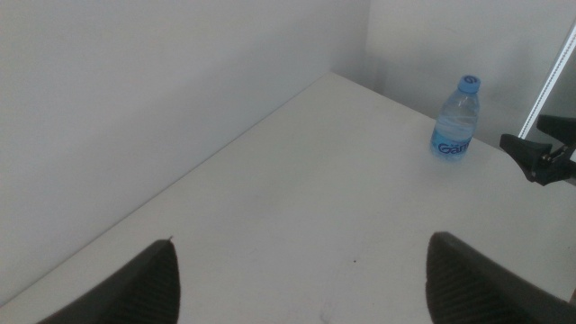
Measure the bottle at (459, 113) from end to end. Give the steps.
Actual size ~ 15.5 cm
Opposite edges: (442, 157), (475, 76)
Apparent size = sqrt((475 - 442)**2 + (157 - 76)**2) = 87 px
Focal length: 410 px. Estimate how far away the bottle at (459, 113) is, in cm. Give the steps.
Depth = focal length * actual size / apparent size = 410 * 15.5 / 87 = 73.0 cm
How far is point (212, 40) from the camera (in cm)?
64.6
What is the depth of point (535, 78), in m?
0.785
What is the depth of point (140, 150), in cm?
65.3
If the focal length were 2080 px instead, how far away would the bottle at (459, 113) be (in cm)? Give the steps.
Depth = focal length * actual size / apparent size = 2080 * 15.5 / 87 = 370.6 cm
